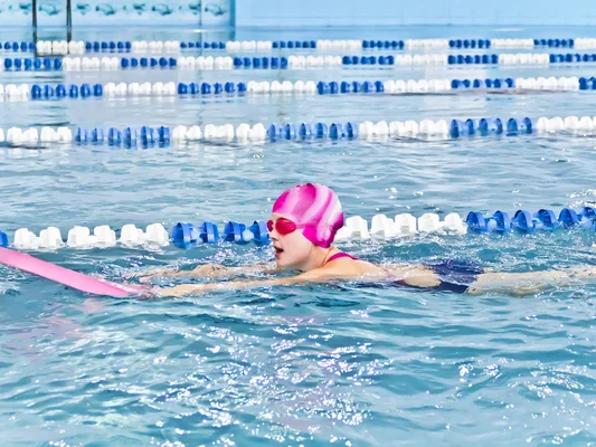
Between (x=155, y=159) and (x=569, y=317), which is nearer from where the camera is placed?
(x=569, y=317)

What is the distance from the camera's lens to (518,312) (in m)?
6.58

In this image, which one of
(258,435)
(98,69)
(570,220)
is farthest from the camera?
(98,69)

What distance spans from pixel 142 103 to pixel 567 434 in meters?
12.8

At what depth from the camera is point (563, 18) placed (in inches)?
1359

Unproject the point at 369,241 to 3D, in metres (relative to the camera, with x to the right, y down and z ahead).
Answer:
(0.36, 0.09, 8.67)

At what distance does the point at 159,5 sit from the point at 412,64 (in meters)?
11.5

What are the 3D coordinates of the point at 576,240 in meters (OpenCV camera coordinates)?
(1.39, 0.09, 8.55)

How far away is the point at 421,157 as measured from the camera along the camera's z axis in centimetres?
1236

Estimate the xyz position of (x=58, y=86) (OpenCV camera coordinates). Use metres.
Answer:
(-2.55, -1.46, 18.33)

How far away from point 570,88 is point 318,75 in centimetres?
340

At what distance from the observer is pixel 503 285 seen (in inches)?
275

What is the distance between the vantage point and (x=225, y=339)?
242 inches

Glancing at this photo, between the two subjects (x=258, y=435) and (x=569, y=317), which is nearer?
(x=258, y=435)

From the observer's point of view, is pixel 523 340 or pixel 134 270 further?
pixel 134 270

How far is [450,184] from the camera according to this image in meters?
10.7

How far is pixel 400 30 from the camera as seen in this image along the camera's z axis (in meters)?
32.3

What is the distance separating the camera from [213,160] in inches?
482

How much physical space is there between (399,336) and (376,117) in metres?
9.31

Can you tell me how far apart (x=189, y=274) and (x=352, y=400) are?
225 cm

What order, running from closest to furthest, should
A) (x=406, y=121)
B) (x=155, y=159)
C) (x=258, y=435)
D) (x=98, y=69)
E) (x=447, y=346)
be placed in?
(x=258, y=435), (x=447, y=346), (x=155, y=159), (x=406, y=121), (x=98, y=69)

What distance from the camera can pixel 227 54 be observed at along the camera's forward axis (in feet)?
83.5

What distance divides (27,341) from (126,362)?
20.2 inches
